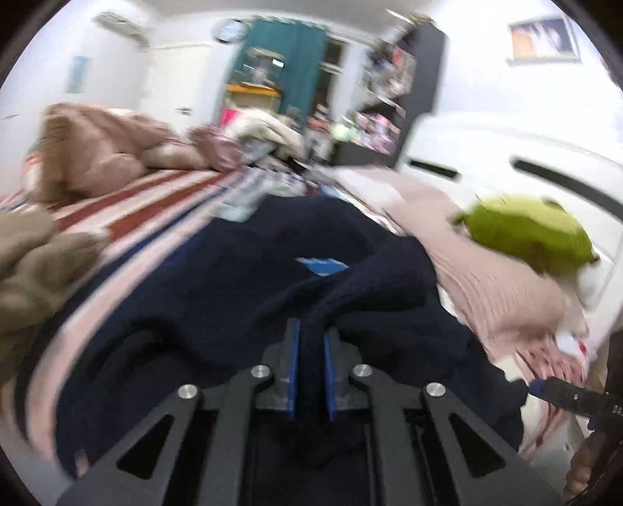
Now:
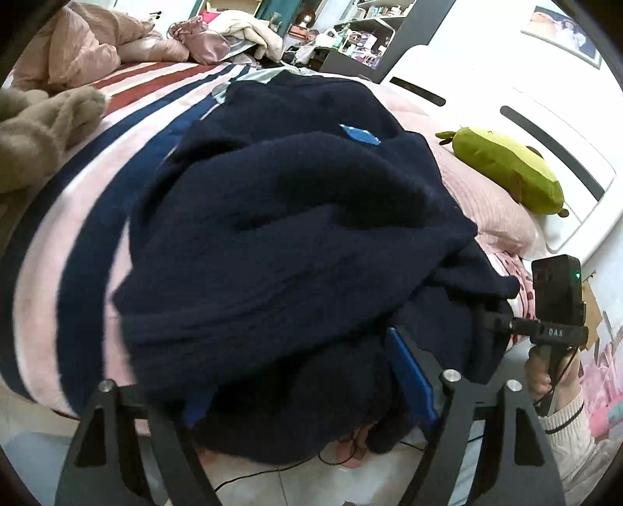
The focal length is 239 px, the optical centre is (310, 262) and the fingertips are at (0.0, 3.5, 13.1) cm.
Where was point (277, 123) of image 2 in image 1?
[222, 278]
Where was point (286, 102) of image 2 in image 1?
[245, 247]
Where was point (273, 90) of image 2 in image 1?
[237, 232]
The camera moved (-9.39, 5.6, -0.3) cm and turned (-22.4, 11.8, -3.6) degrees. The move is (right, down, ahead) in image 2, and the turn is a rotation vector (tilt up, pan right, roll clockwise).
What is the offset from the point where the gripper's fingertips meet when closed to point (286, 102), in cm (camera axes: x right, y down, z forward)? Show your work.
In image 1: (245, 247)
Lens distortion: large, but it has little effect on this depth
Corrected for the turn = (245, 247) rotated by (22.4, -11.8, 3.6) degrees = (180, 132)
Shift in x = 180 − 286 = -106 px
Pixels from centre = 180 − 310 = -130 px
Depth = (focal length × move right − pixels from centre × move ahead) ÷ shift = (239 × (-9.39) − (-130) × (-0.3)) ÷ (-106) = (-2244.21 − 39) ÷ (-106) = -2283.21 ÷ (-106) = 21.5 cm
Right of the camera ≈ -2.6 cm
Down from the camera ≈ -17.3 cm
From the fingertips = (right, down, depth) − fingertips = (-2.6, -17.3, 21.5) − (0.0, 3.5, 13.1) = (-2.6, -20.8, 8.4) cm
Between the fingers? no
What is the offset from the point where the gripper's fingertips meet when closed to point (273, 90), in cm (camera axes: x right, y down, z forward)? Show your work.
In image 1: (237, 232)
Lens distortion: large, but it has little effect on this depth
Corrected for the turn = (237, 232) rotated by (22.4, -11.8, 3.6) degrees = (167, 109)
Shift in x = 167 − 273 = -106 px
Pixels from centre = 167 − 310 = -143 px
Depth = (focal length × move right − pixels from centre × move ahead) ÷ shift = (239 × (-9.39) − (-143) × (-0.3)) ÷ (-106) = (-2244.21 − 42.9) ÷ (-106) = -2287.11 ÷ (-106) = 21.6 cm
Right of the camera ≈ -4.2 cm
Down from the camera ≈ -19.4 cm
From the fingertips = (right, down, depth) − fingertips = (-4.2, -19.4, 21.6) − (0.0, 3.5, 13.1) = (-4.2, -22.9, 8.5) cm
Between the fingers? no
